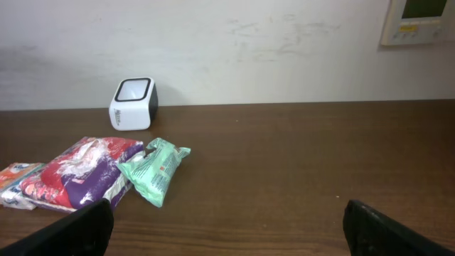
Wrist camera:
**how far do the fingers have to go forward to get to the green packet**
Close to 0.201 meters.

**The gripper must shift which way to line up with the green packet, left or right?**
That's left.

